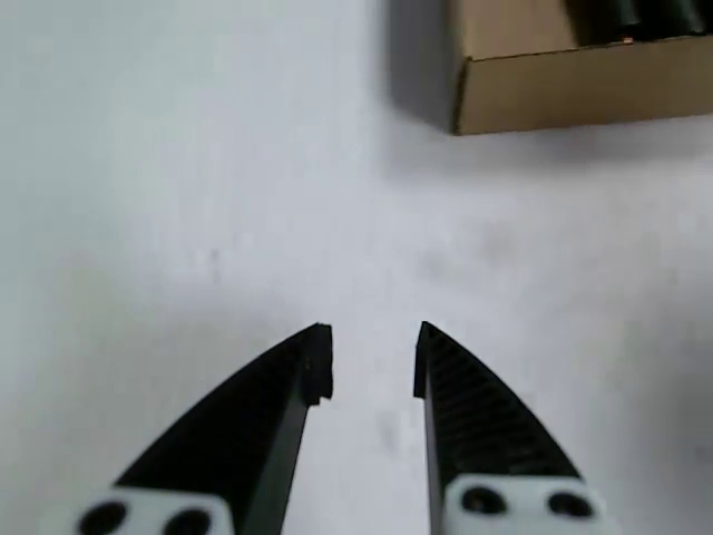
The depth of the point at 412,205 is 22.3 cm.
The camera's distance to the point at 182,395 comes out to 21.1 cm.
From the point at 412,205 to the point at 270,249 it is 6.7 cm.
